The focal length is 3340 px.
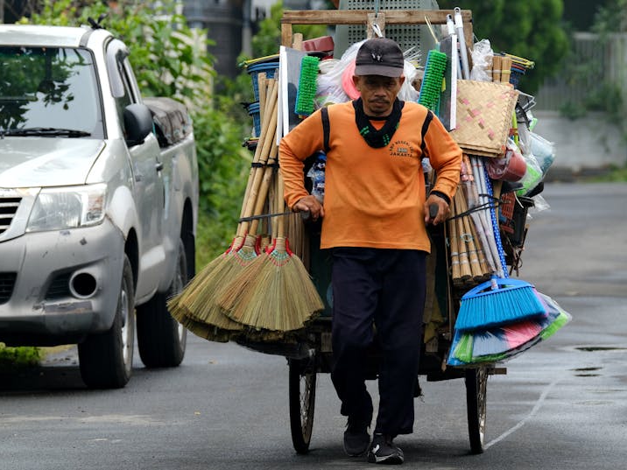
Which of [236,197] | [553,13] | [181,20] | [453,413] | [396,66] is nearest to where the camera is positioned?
[396,66]

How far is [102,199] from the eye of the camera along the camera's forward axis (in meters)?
20.4

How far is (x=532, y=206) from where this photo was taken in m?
17.2

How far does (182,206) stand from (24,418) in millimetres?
7323

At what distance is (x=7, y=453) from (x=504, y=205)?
2748mm

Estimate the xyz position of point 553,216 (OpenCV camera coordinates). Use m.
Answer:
(3.89, -0.30, 53.97)

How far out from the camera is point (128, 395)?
69.3 ft

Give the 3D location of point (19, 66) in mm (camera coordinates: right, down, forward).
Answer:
(-1990, -1139, 22608)

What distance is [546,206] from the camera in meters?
17.5

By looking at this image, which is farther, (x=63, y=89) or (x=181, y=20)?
(x=181, y=20)

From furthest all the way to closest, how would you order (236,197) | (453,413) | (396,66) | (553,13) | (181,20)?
(553,13)
(236,197)
(181,20)
(453,413)
(396,66)

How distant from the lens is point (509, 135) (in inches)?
634

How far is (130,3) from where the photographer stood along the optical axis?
37.6 m

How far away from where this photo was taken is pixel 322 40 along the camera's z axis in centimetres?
1769

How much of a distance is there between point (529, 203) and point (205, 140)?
19309mm

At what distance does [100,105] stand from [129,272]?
1.30 m

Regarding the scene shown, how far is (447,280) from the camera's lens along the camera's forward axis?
15828mm

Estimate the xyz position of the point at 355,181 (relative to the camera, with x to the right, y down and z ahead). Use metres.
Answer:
(0.19, -0.25, 15.38)

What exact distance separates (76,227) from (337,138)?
4.96 m

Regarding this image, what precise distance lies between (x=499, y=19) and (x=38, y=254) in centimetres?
5814

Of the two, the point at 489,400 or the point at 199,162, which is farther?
the point at 199,162

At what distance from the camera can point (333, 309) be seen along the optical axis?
610 inches

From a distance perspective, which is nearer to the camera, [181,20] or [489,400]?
[489,400]
